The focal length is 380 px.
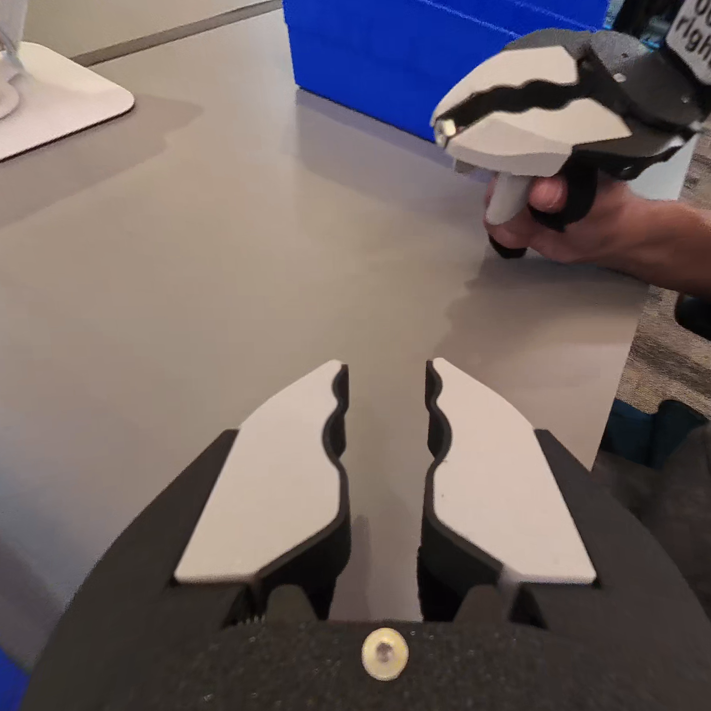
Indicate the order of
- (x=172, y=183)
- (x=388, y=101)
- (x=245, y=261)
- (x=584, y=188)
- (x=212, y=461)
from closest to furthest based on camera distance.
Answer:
(x=212, y=461) < (x=584, y=188) < (x=245, y=261) < (x=172, y=183) < (x=388, y=101)

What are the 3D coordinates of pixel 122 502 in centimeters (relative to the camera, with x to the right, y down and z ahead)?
(-11.3, 7.4, 19.1)

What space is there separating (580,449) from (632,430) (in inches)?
7.71

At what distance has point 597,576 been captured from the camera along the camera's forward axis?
5.5cm

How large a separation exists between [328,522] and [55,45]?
601 mm

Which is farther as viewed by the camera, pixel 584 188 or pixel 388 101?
pixel 388 101

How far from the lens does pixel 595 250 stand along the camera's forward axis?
0.274 m

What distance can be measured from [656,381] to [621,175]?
128.9 cm

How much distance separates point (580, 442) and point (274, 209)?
0.957 feet

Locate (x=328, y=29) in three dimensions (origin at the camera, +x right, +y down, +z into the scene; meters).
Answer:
(-0.021, -0.302, 0.392)

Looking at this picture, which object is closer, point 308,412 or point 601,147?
point 308,412

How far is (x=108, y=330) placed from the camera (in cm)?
25.1

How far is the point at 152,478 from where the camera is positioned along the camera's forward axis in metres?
0.199

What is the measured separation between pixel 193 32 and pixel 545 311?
0.533 metres

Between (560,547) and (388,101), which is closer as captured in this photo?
(560,547)

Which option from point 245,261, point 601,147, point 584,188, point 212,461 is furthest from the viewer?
point 245,261

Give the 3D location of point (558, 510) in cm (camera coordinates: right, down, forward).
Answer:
(3.9, 3.0, 6.7)

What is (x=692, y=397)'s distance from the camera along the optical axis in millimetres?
1108

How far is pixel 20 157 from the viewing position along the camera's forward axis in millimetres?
345

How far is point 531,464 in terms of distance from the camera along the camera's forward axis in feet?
0.255

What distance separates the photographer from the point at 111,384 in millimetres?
229

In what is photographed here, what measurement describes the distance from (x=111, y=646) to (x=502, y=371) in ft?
0.797

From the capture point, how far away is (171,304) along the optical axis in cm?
26.7
